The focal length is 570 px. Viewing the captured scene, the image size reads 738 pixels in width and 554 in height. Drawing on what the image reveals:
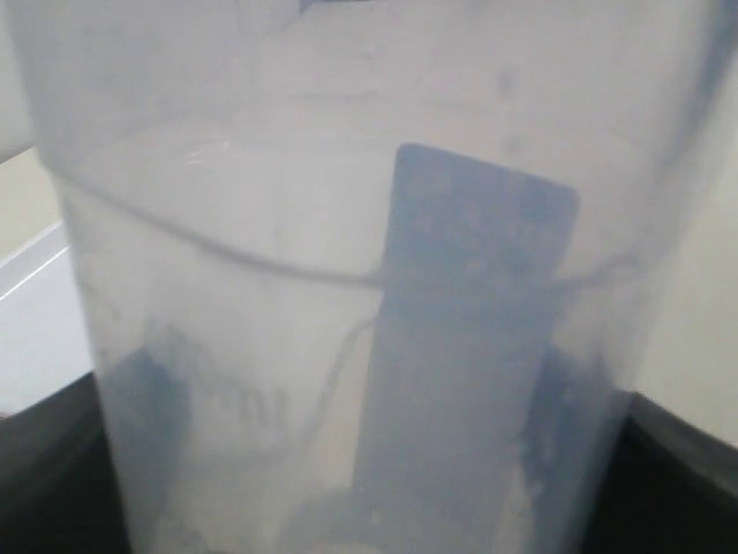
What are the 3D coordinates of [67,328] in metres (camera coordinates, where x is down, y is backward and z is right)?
(0.034, -0.254, -0.133)

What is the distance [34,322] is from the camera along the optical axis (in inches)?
10.25

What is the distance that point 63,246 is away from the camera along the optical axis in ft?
1.026

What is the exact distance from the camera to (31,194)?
0.385m

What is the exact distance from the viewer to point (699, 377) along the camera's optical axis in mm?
198

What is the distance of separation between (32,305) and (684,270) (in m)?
0.297

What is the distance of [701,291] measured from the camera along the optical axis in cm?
23.5

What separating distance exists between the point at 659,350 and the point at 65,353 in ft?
0.772

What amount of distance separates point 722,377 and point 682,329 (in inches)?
1.00

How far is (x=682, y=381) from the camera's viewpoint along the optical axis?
0.647ft

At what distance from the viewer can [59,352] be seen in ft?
0.790

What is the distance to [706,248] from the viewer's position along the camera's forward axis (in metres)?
0.259

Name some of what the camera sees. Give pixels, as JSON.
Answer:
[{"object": "container", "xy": [347, 290]}]

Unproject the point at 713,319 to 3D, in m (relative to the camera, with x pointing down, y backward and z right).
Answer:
(0.026, -0.221, 0.133)
